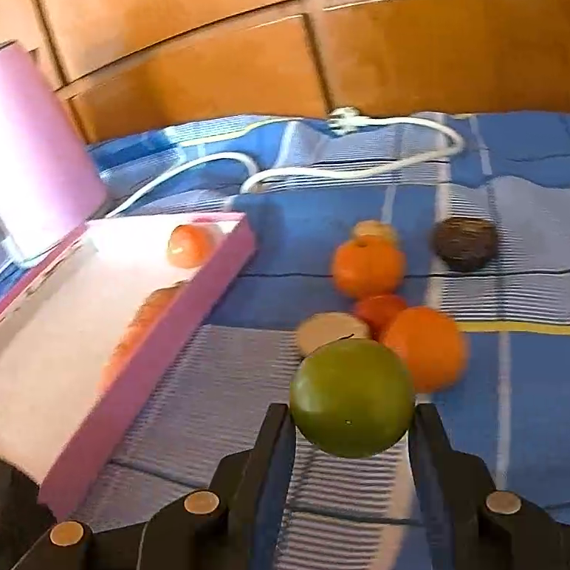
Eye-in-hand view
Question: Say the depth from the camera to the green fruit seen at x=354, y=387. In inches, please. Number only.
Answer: 4.3

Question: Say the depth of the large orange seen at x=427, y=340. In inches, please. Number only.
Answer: 7.5

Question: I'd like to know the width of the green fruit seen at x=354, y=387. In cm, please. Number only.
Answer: 3.2

